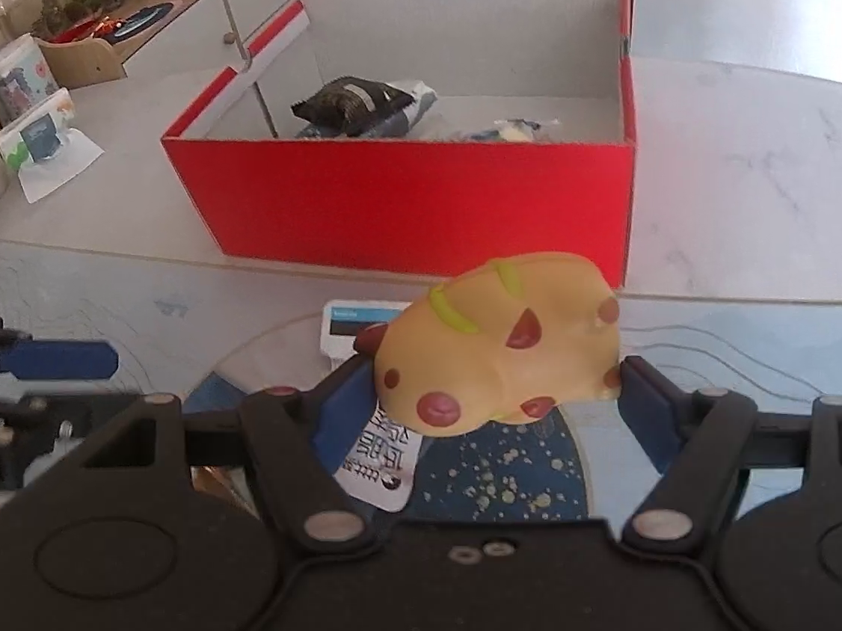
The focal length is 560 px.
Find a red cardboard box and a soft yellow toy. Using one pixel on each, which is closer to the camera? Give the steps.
Red cardboard box: pixel (422, 204), depth ≈ 29.5 cm
Soft yellow toy: pixel (505, 338), depth ≈ 12.7 cm
Comparison: 12.7 < 29.5
Closer: soft yellow toy
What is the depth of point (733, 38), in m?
1.103
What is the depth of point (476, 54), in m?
0.453
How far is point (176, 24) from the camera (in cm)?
75.6
